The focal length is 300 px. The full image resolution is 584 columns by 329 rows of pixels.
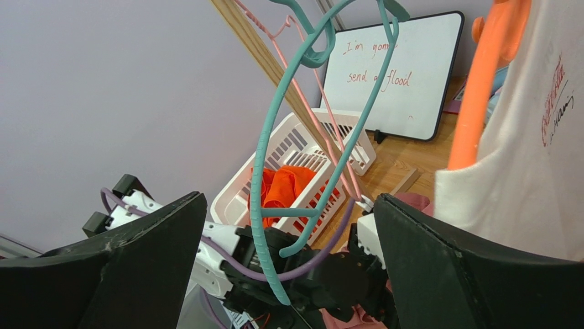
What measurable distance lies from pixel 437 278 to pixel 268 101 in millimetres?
877

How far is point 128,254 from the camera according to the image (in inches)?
3.20

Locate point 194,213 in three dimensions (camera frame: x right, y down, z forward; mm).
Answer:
(-43, 23, 136)

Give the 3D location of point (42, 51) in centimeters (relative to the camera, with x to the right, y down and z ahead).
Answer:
(-50.9, -23.1, 60.3)

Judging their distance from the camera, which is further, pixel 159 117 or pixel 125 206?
pixel 159 117

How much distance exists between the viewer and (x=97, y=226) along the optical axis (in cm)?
37.6

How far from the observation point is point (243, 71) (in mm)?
854

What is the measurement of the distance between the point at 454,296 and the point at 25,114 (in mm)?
815

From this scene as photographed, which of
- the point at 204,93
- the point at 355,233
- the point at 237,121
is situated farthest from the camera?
the point at 237,121

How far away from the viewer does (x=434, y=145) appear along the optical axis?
0.70m

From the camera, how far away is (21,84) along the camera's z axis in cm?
59.8

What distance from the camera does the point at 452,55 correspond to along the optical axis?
0.66 m

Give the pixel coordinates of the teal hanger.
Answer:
(258,179)

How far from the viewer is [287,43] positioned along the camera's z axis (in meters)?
0.91

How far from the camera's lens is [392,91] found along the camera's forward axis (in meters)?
0.78

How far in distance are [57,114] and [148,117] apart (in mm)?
184

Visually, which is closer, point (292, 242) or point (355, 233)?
point (292, 242)

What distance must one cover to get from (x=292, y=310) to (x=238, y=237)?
0.35 m
